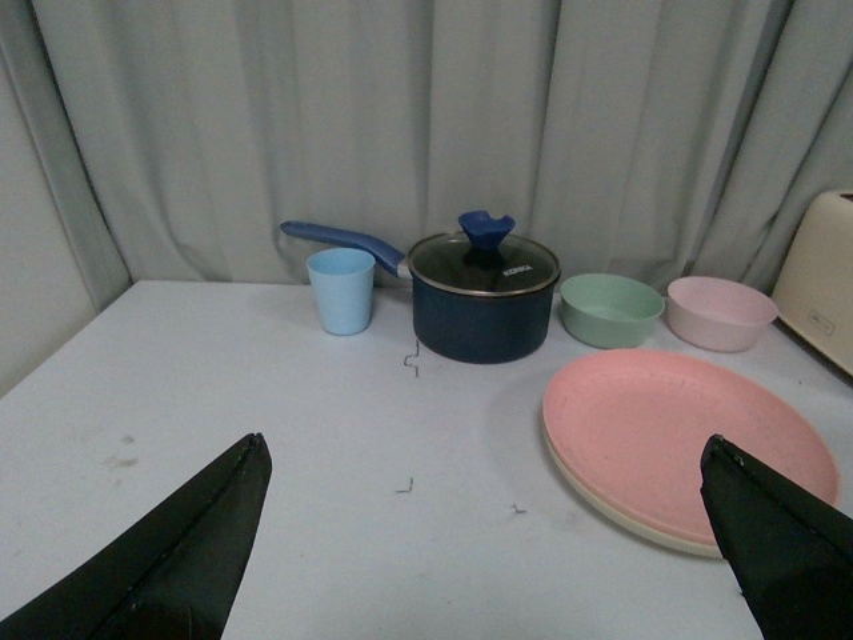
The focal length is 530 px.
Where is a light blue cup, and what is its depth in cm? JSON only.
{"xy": [339, 319], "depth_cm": 61.1}
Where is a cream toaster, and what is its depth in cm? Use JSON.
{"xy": [813, 294], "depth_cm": 60.3}
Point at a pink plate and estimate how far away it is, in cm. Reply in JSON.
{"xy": [632, 414], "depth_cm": 49.2}
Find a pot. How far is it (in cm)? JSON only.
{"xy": [463, 270], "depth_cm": 56.6}
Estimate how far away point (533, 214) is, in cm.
64.3
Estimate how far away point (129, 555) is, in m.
0.068
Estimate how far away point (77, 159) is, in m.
0.613
